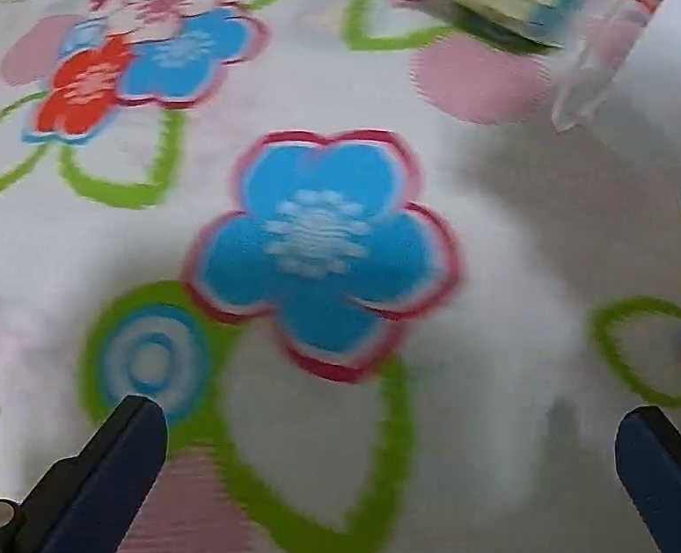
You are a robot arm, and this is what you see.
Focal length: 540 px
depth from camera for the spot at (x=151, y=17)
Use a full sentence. The distance from the camera to the spot at (x=151, y=17) comes out to 25.1 cm.
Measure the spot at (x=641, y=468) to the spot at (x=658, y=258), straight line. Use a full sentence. distance from the spot at (x=641, y=468) to the spot at (x=658, y=258) is roughly 8.9 cm
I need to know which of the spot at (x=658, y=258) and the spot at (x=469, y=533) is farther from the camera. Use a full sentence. When the spot at (x=658, y=258) and the spot at (x=469, y=533) are compared by camera distance, the farther is the spot at (x=658, y=258).
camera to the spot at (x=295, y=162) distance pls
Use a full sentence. The z-distance from the camera to the spot at (x=295, y=162) is 18.9 cm.
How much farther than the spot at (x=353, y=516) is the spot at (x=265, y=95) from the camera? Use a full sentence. With the spot at (x=353, y=516) set to zero depth, the spot at (x=265, y=95) sits at 7.8 cm.
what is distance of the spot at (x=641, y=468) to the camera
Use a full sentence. The camera is separated from the spot at (x=641, y=468) by 9.1 cm.
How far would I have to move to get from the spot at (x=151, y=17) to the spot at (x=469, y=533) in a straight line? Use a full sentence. The real-world distance between the spot at (x=151, y=17) and the spot at (x=469, y=533) is approximately 27.3 cm.
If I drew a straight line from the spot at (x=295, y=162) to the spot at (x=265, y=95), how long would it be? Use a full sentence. Going straight from the spot at (x=295, y=162) to the spot at (x=265, y=95) covers 4.0 cm.
